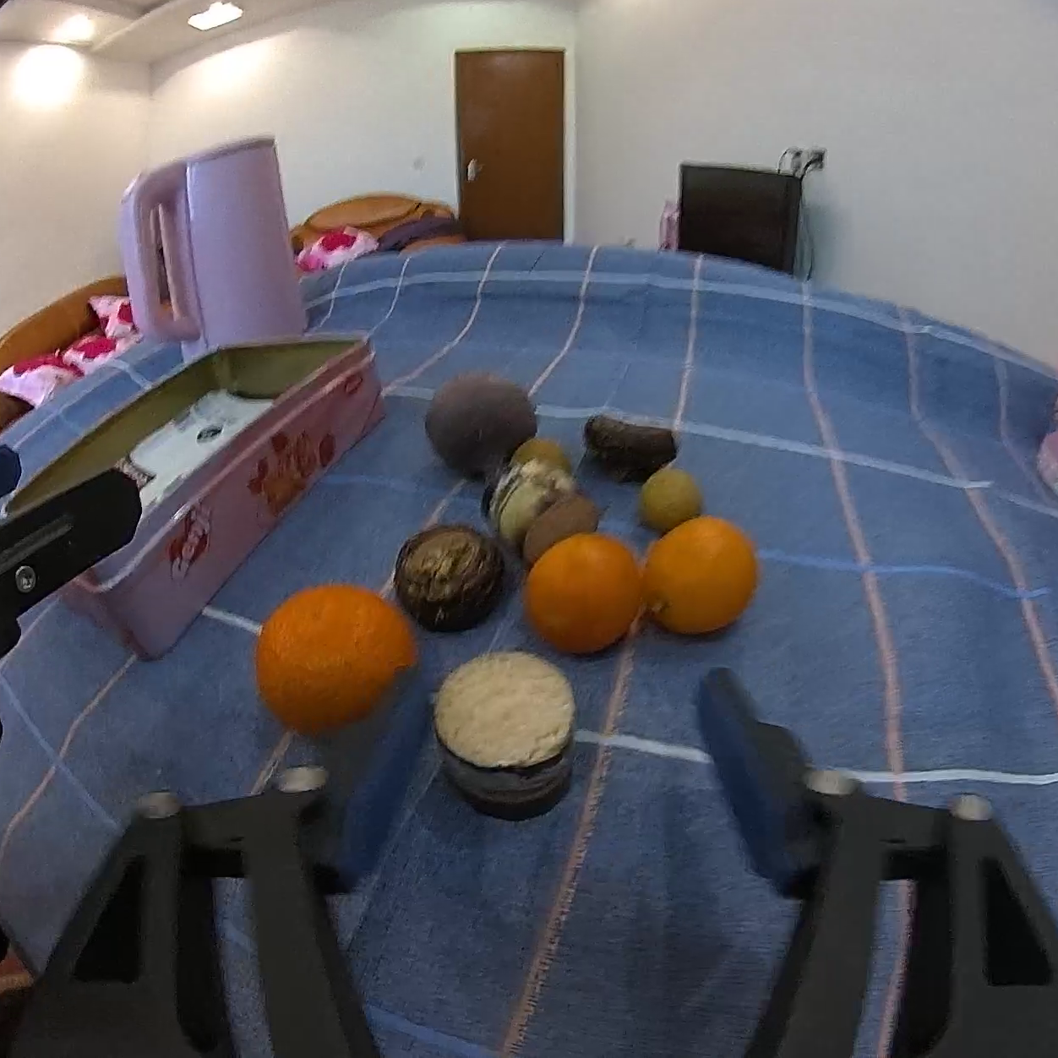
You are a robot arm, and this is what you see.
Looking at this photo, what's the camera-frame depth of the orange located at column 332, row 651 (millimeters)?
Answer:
It's roughly 119 mm from the lens.
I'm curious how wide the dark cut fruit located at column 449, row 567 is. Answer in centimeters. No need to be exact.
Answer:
I'd put it at 4 cm.
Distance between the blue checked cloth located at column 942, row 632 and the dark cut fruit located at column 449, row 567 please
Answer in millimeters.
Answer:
179 mm
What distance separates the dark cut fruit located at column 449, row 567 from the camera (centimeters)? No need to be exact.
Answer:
I'd say 16 cm.
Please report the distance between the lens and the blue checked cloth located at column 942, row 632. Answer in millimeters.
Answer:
Roughly 154 mm.
